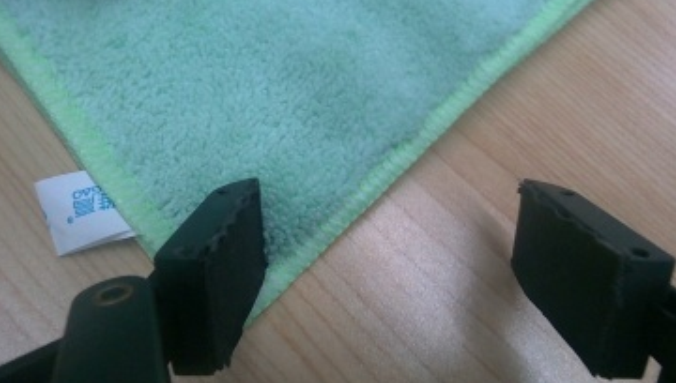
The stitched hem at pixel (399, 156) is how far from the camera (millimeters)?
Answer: 102mm
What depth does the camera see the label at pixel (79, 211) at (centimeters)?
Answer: 11.2cm
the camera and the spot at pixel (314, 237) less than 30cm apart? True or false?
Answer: true
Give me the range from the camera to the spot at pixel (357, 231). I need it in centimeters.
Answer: 11.1cm
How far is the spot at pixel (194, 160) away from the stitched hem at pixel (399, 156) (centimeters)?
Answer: 5.0cm
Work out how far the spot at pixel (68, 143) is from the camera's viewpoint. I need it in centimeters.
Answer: 10.8cm
